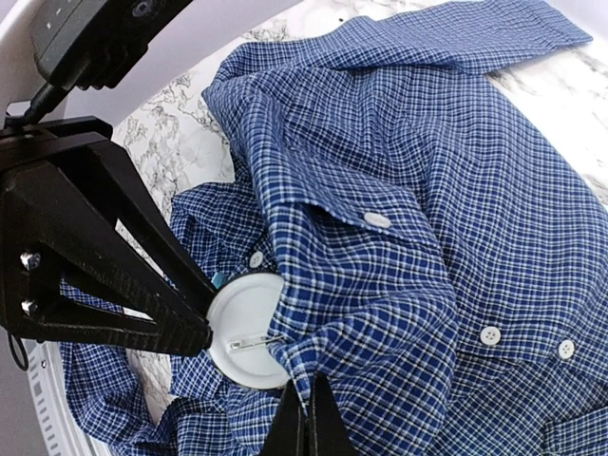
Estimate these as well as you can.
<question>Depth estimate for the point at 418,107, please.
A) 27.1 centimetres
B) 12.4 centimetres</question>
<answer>A) 27.1 centimetres</answer>
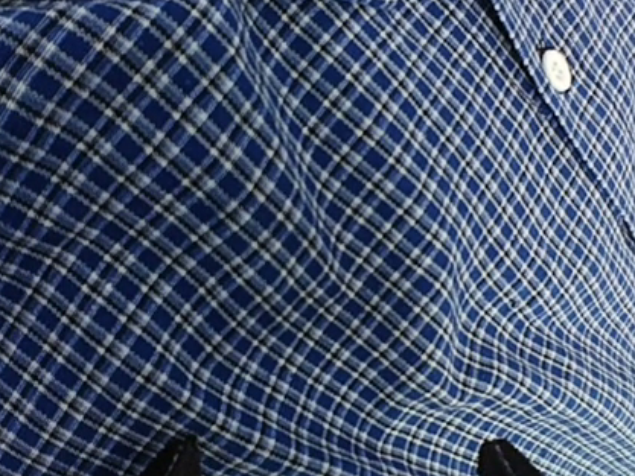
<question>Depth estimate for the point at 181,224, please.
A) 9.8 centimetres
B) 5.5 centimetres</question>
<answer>A) 9.8 centimetres</answer>
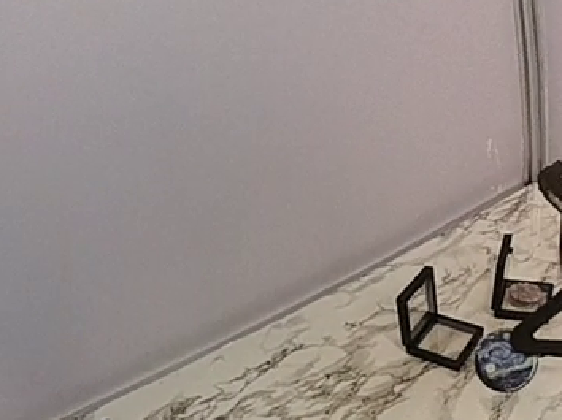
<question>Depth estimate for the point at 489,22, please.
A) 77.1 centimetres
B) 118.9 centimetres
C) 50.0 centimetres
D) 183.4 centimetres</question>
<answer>A) 77.1 centimetres</answer>
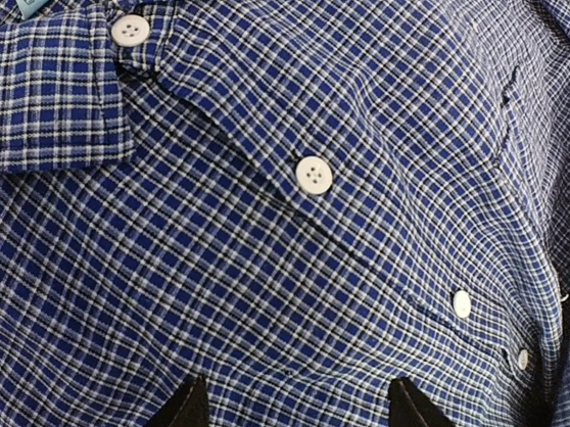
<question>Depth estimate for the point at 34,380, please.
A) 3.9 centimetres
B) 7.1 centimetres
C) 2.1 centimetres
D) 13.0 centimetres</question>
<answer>B) 7.1 centimetres</answer>
